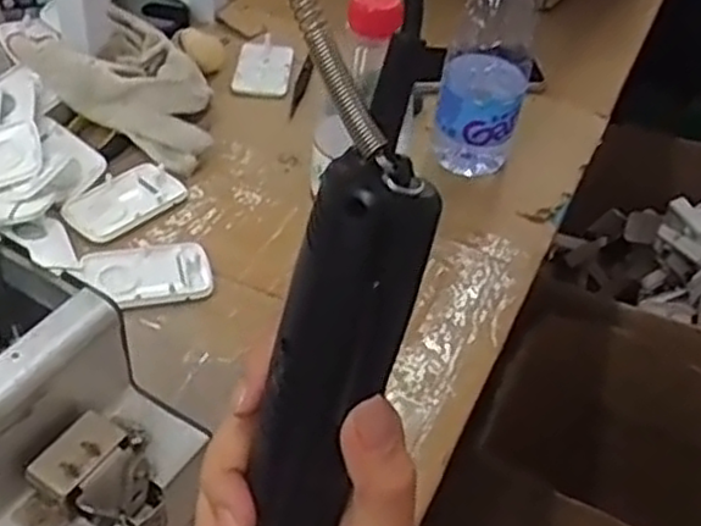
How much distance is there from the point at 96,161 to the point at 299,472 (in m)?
0.486

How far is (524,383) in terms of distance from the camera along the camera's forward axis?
1293mm

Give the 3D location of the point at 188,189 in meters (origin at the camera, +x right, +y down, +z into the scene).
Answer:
(-0.138, -0.062, 0.720)

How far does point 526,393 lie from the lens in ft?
4.274

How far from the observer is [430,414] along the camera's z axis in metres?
0.570

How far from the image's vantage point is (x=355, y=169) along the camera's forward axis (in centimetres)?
25.4

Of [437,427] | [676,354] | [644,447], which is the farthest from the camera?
[644,447]

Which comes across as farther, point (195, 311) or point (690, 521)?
point (690, 521)

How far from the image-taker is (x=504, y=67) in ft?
2.415

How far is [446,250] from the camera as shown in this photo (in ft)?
2.303

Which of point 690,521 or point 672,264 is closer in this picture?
point 690,521

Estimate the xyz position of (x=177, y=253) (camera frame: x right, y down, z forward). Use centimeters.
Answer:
(-13.4, -0.8, 65.6)

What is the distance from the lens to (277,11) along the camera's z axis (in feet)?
3.245

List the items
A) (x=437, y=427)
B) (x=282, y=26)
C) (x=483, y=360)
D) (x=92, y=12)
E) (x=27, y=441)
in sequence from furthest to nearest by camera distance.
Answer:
(x=282, y=26), (x=92, y=12), (x=483, y=360), (x=437, y=427), (x=27, y=441)

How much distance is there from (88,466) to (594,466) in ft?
3.535

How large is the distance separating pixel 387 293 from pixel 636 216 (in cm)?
149.7

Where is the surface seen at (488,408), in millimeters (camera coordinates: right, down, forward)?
(162, 171, 1008)

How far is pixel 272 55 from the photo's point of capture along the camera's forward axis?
2.939ft

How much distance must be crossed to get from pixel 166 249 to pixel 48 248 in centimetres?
8.8

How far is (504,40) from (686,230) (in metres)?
0.890

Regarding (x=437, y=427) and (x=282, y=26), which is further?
(x=282, y=26)

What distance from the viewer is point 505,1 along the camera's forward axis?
67.9cm

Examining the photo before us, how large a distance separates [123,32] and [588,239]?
3.745ft
